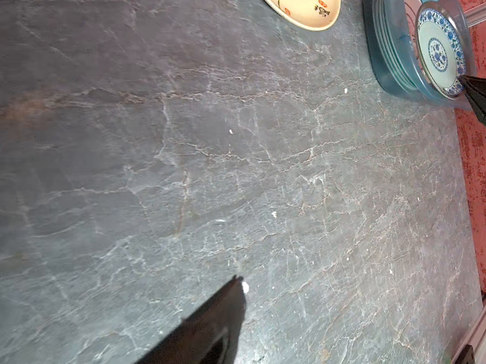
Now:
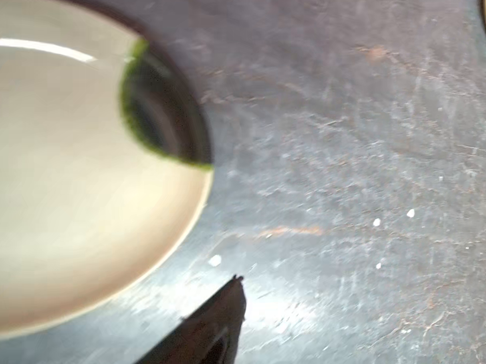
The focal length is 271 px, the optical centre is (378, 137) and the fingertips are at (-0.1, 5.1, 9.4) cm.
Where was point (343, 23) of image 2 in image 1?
out of view
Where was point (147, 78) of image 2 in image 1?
out of view
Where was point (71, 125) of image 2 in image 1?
out of view
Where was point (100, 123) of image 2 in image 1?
out of view
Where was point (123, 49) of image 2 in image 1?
out of view
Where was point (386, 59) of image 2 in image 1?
[63, 110]
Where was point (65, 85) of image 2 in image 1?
out of view
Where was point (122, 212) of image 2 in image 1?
out of view
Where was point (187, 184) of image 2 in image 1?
out of view
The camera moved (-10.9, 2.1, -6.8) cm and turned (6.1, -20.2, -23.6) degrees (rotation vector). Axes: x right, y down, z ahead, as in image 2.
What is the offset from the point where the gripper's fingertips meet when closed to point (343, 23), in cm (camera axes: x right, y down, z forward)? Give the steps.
Match in image 1: out of view, so can't triangulate
Depth ≈ 24.9 cm
Right of the camera ≈ -3.1 cm
Down from the camera ≈ -9.8 cm
Offset = (right, down, depth) − fingertips = (-3.1, -9.8, 24.9) − (-0.1, 5.1, 9.4) = (-3.0, -14.9, 15.5) cm
Between the fingers? no
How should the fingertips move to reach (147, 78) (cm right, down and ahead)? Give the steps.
Match in image 1: out of view, so can't triangulate
Depth ≈ 16.3 cm
Right of the camera ≈ -13.9 cm
Down from the camera ≈ -3.3 cm
Offset = (right, down, depth) − fingertips = (-13.9, -3.3, 16.3) − (-0.1, 5.1, 9.4) = (-13.8, -8.4, 6.9) cm
Between the fingers? no
